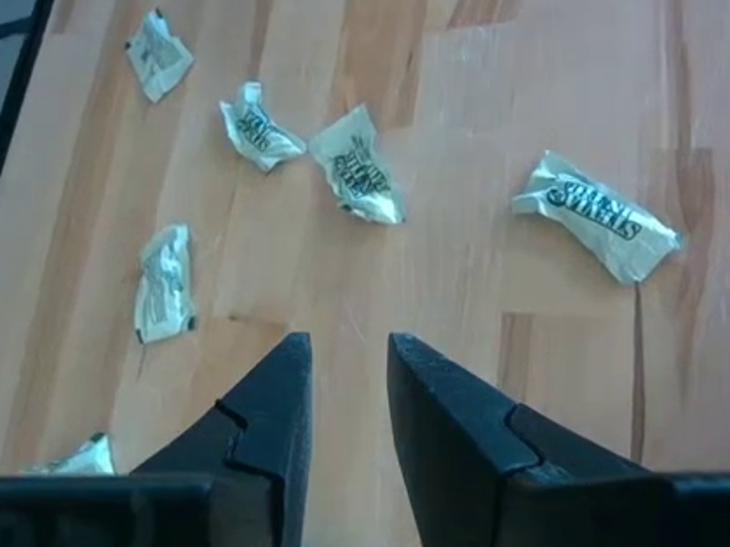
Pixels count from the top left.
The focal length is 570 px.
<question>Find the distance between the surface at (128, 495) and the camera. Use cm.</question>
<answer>3.3 cm, roughly.</answer>
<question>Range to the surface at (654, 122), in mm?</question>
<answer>219 mm.</answer>
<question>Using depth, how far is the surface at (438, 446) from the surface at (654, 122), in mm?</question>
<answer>185 mm</answer>
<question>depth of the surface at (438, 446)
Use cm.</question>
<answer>Looks like 8.3 cm.</answer>
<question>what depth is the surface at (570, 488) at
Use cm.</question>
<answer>Estimated at 5.6 cm.</answer>
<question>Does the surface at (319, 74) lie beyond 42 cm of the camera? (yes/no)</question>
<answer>No</answer>
